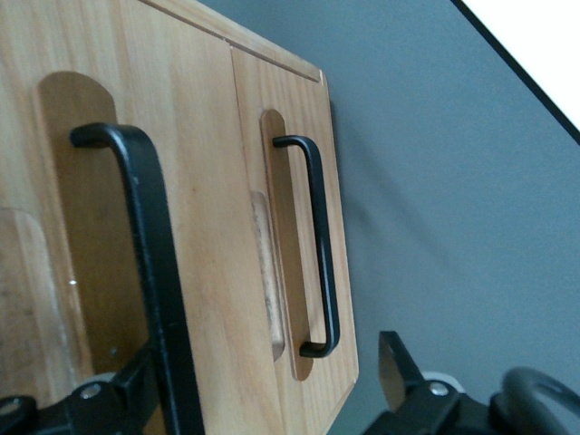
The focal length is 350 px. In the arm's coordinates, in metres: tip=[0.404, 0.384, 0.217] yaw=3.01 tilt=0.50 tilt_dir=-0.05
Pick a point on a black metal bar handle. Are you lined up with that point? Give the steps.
Black metal bar handle: pixel (133, 149)
Going straight down, the gripper lands at: (395, 234)
Gap right in the picture ≈ -0.025 m
Gap up in the picture ≈ 0.082 m
Picture right, in the arm's axes = (cos(yaw), sin(yaw)) = (cos(3.01), sin(3.01)) = (-0.991, 0.131)
Picture up, in the arm's axes = (-sin(yaw), cos(yaw)) = (-0.131, -0.991)
Move = gap right × picture right + gap up × picture up = -0.025 × (-0.991, 0.131) + 0.082 × (-0.131, -0.991) = (0.014, -0.085) m
Goal = tip + move = (0.404, 0.384) + (0.014, -0.085) = (0.418, 0.299) m
Length of the move = √(0.014² + (-0.085)²) = 0.086 m
Lined up (within 0.02 m)? 0.086 ≥ 0.02, so no
